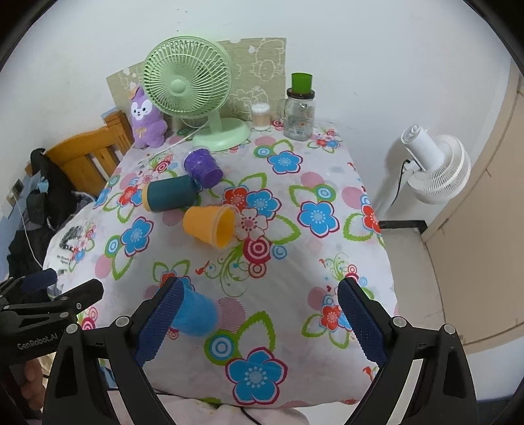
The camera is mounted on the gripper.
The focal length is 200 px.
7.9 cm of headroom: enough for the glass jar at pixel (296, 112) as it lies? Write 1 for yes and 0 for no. 0
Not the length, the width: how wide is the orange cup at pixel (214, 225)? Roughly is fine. ~6 cm
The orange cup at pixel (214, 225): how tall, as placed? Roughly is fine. ~7 cm
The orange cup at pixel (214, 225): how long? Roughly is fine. ~9 cm
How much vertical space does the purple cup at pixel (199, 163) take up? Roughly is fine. ~7 cm
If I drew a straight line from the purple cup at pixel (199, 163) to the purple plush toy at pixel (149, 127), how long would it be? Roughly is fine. ~29 cm
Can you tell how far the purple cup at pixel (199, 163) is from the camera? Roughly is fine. ~40 cm
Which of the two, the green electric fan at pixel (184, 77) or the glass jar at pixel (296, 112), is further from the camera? the glass jar
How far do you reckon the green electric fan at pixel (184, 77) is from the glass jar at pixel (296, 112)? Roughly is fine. ~28 cm
